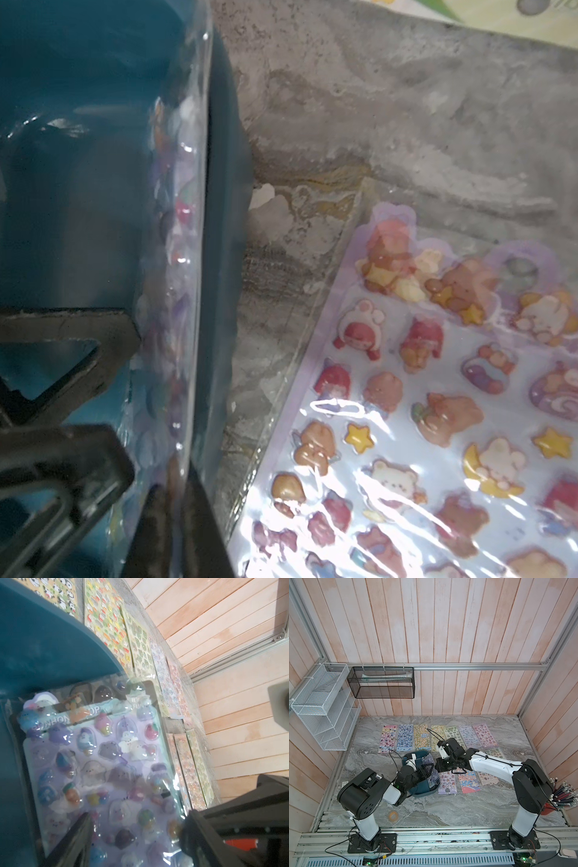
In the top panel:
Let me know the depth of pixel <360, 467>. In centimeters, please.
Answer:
15.7
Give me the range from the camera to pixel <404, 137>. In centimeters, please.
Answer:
15.2
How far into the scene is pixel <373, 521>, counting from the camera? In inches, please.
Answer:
6.2
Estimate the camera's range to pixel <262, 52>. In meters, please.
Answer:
0.159
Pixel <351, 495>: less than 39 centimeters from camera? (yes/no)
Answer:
Yes
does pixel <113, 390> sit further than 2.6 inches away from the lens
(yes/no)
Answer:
Yes
